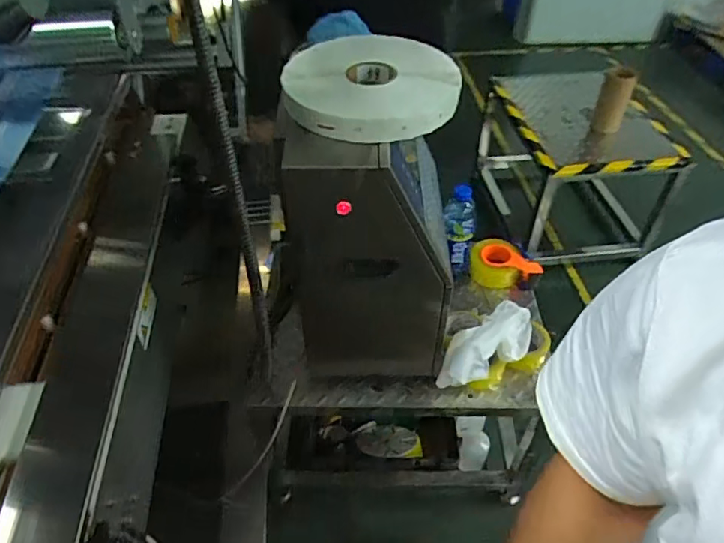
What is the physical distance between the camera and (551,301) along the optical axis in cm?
193.6

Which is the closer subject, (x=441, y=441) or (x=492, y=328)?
(x=492, y=328)

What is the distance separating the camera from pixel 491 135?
2.247 metres

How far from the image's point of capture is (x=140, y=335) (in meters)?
0.815

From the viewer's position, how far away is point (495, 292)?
129.5 centimetres

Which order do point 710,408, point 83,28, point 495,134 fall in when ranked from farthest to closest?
point 495,134, point 83,28, point 710,408

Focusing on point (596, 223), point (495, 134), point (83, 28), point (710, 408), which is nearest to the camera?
point (710, 408)

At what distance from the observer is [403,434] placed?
1444 mm

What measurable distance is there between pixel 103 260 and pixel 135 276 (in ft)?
0.379

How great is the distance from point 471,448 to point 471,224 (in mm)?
584

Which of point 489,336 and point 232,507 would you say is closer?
point 489,336

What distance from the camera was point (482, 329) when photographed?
107.8 centimetres

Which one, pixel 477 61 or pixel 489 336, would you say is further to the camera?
pixel 477 61

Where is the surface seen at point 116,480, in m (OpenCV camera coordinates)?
(-0.555, 0.472, 1.233)

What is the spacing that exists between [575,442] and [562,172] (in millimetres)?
1377

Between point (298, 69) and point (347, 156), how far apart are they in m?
0.224

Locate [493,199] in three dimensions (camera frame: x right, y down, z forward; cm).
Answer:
(55.0, -29.9, 227.7)

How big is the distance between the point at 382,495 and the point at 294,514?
218mm

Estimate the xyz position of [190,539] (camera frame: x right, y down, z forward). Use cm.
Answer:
(-37.9, 59.2, 120.5)

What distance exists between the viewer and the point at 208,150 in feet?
4.245

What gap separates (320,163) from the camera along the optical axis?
2.560 ft

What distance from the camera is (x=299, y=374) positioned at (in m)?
1.116

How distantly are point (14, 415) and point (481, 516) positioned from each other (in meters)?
1.116
